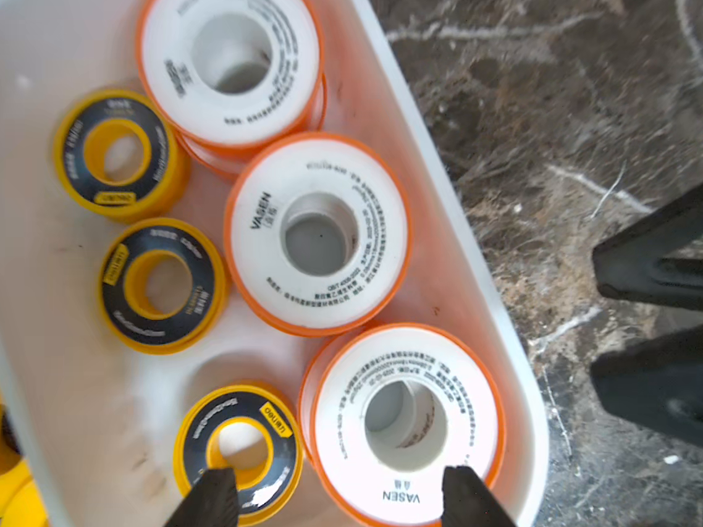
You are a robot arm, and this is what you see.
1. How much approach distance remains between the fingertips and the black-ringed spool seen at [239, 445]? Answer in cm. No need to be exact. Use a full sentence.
Moving straight along its axis, the tool tip reaches the level of the black-ringed spool seen at [239, 445] after 7 centimetres.
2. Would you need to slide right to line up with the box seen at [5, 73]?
No
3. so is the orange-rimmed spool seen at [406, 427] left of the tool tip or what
No
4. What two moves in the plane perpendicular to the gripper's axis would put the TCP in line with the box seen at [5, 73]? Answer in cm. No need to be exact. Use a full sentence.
Aligning the claw with the box seen at [5, 73] in the tool frame takes 13 centimetres left and 7 centimetres up.
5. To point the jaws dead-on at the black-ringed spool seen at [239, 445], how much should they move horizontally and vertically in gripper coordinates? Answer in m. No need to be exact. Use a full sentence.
To center the black-ringed spool seen at [239, 445] on the tool axis, the gripper moves 0.04 metres left and 0.07 metres down.
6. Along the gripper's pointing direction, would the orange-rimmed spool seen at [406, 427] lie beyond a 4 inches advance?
No
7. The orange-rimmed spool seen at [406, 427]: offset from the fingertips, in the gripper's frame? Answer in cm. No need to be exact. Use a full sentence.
The hand-frame displacement from the fingertips to the orange-rimmed spool seen at [406, 427] is 3 centimetres right, 6 centimetres down and 7 centimetres forward.
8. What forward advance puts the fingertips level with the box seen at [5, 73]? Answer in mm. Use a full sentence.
Moving straight along its axis, the tool tip reaches the level of the box seen at [5, 73] after 111 millimetres.
